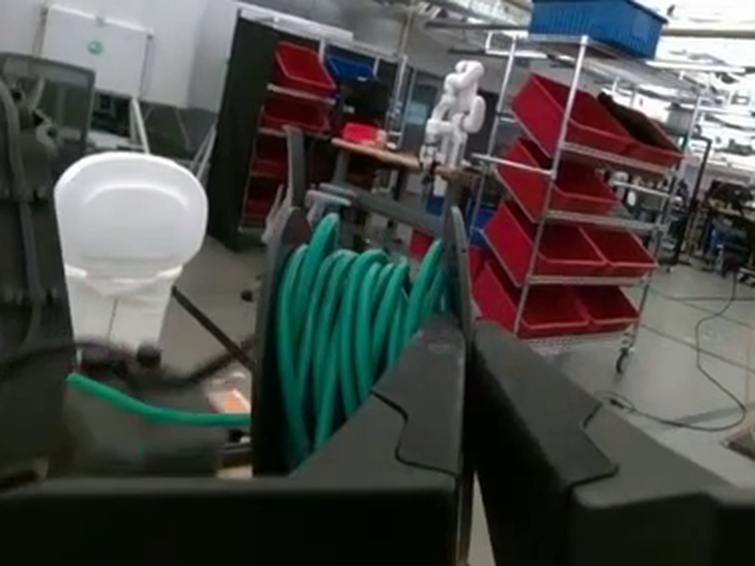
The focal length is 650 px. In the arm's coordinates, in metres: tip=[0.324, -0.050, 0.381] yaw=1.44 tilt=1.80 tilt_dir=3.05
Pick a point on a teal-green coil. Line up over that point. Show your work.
Teal-green coil: at (342, 328)
Going straight down, the gripper lands at: (467, 342)
Gap right in the image ≈ -0.021 m
Gap up in the image ≈ -0.003 m
Image right, in the arm's axes = (cos(yaw), sin(yaw)) = (cos(1.44), sin(1.44)) = (0.130, 0.991)
Image up, in the arm's axes = (-sin(yaw), cos(yaw)) = (-0.991, 0.130)
Move = gap right × image right + gap up × image up = -0.021 × (0.130, 0.991) + (-0.003) × (-0.991, 0.130) = (0.000, -0.021) m
Target = tip + move = (0.324, -0.050) + (0.000, -0.021) = (0.324, -0.071) m
Distance to move = √(0.000² + (-0.021)²) = 0.021 m
Already lined up (within 0.02 m)? 0.021 ≥ 0.02, so no
